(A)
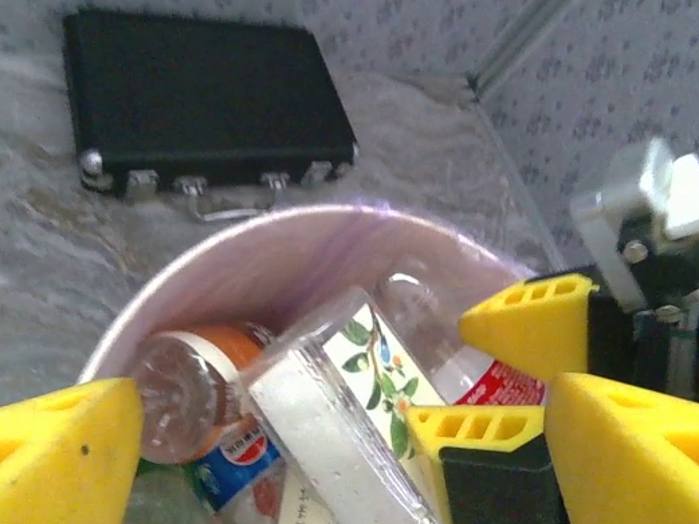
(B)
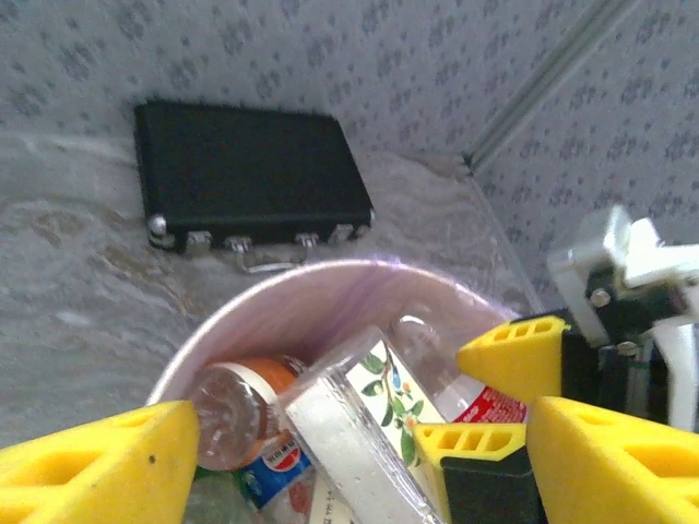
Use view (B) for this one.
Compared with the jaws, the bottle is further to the left in the image.
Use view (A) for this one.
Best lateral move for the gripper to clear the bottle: right.
